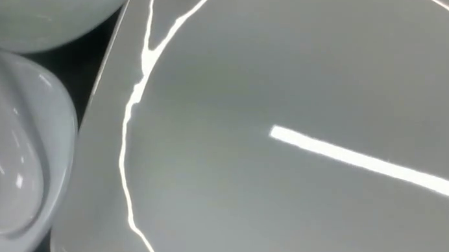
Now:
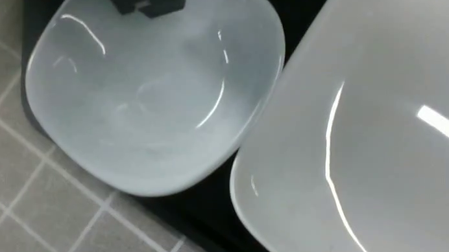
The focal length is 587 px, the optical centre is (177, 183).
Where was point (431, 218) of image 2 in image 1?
[240, 240]
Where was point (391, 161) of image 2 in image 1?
[195, 198]
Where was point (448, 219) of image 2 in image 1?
[254, 237]
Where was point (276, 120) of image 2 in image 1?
[86, 186]
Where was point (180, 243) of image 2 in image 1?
out of view
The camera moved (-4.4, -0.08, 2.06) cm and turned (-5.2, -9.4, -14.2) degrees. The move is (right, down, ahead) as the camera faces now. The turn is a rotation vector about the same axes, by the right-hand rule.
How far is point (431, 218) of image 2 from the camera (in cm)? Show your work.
In image 1: (240, 240)
Lens distortion: small
Corrected for the turn = (240, 240) rotated by (5.2, 9.4, 14.2) degrees = (329, 214)
Shift in x = 329 - 431 = -102 px
Pixels from centre = 329 - 177 = 152 px
Depth = (focal length × move right - pixels from centre × move ahead) / shift = (587 × (-4.4) - 152 × 2.06) / (-102) = (-2582.8 - 313.12) / (-102) = -2895.92 / (-102) = 28.4 cm
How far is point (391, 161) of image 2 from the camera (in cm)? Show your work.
In image 1: (195, 198)
Lens distortion: small
Corrected for the turn = (195, 198) rotated by (5.2, 9.4, 14.2) degrees = (294, 161)
Shift in x = 294 - 391 = -97 px
Pixels from centre = 294 - 177 = 117 px
Depth = (focal length × move right - pixels from centre × move ahead) / shift = (587 × (-4.4) - 117 × 2.06) / (-97) = (-2582.8 - 241.02) / (-97) = -2823.82 / (-97) = 29.1 cm
